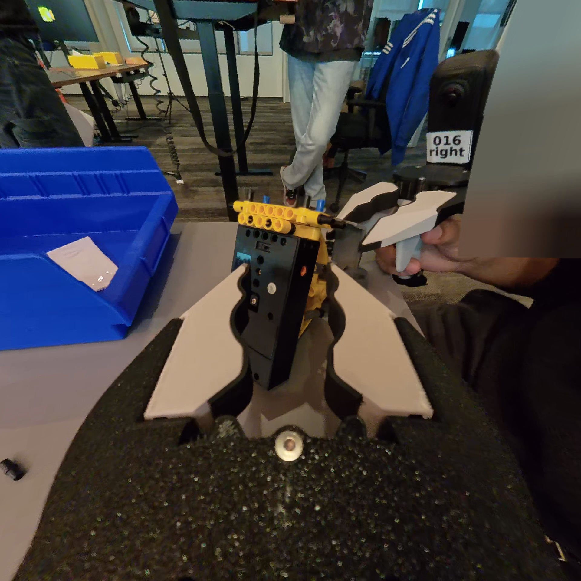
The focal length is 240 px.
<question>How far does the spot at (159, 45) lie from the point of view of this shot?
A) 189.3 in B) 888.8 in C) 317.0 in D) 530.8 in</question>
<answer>A) 189.3 in</answer>
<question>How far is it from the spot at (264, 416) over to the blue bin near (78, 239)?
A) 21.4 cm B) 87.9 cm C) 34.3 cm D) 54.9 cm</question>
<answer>C) 34.3 cm</answer>
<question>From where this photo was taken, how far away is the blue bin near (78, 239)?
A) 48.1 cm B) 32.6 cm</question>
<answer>B) 32.6 cm</answer>
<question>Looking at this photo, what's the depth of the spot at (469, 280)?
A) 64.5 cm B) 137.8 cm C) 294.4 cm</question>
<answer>B) 137.8 cm</answer>
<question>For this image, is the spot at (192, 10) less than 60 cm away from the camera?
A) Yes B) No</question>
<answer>B) No</answer>
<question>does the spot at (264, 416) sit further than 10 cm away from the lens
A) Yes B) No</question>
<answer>A) Yes</answer>
